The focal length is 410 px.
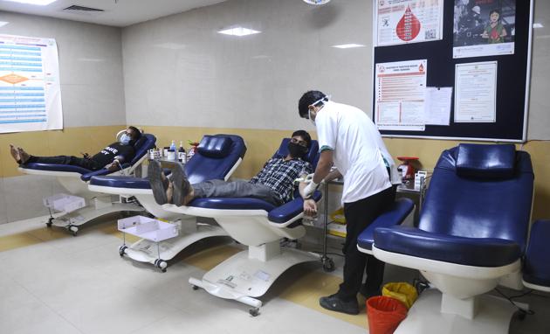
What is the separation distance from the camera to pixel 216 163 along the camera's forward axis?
11.9 feet

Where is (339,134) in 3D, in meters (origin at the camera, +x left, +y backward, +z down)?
(-0.36, -2.33, -0.19)

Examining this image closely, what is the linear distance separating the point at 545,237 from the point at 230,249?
243 centimetres

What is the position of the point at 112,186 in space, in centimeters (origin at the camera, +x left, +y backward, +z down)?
(122, -308, 15)

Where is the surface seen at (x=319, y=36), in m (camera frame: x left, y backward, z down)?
(-0.38, -3.45, -1.10)

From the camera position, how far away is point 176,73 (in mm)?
4695

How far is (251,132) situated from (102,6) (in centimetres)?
205

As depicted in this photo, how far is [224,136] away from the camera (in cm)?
371

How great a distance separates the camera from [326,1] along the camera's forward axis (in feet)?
10.1

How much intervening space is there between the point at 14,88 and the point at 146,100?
140 centimetres

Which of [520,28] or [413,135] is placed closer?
[520,28]

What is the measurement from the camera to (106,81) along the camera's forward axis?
17.3 feet

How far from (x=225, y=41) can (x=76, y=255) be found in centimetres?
244

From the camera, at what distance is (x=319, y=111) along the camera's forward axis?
2375 mm

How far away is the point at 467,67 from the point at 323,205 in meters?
1.53

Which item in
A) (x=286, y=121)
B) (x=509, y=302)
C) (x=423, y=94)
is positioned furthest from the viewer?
(x=286, y=121)

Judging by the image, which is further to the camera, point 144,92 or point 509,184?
point 144,92

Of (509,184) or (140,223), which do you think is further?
(140,223)

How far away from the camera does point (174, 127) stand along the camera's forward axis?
483cm

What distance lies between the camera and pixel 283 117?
12.4 feet

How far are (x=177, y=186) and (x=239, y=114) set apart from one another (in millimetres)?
1817

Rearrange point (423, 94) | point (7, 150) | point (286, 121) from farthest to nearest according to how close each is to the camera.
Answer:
point (7, 150) → point (286, 121) → point (423, 94)

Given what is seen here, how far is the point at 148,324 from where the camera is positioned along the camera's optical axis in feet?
7.75
